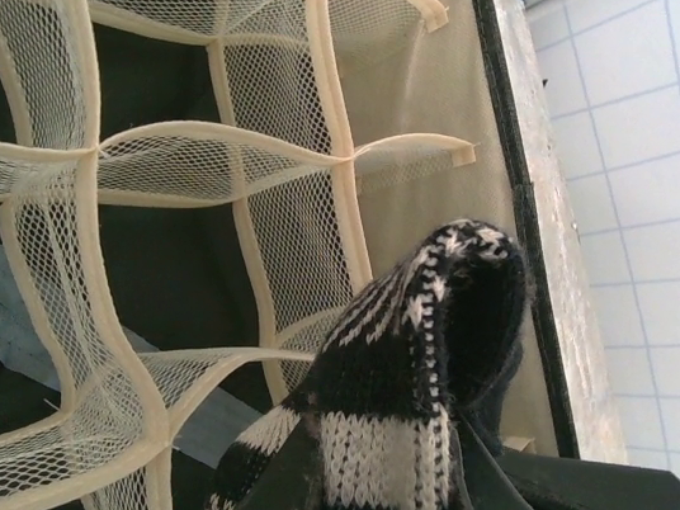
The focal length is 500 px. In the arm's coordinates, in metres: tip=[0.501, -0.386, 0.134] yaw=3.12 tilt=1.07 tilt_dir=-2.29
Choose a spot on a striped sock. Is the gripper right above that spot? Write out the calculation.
Striped sock: pixel (414, 352)
Spot straight below the gripper: (381, 423)
Gap right in the image ≈ -0.022 m (measured in the arm's xy plane; from this camera angle, the point appears right of the landing spot)
Gap up in the image ≈ 0.012 m
Image right, in the arm's axes = (cos(yaw), sin(yaw)) = (cos(3.12), sin(3.12)) = (-1.000, 0.022)
Image up, in the arm's axes = (-sin(yaw), cos(yaw)) = (-0.022, -1.000)
Move = gap right · image right + gap up · image up = -0.022 · (-1.000, 0.022) + 0.012 · (-0.022, -1.000) = (0.022, -0.012) m
Target = tip + move = (0.501, -0.386) + (0.022, -0.012) = (0.523, -0.398) m
Distance to move = √(0.022² + (-0.012)²) = 0.025 m
Lined up (within 0.02 m)? 0.025 ≥ 0.02, so no
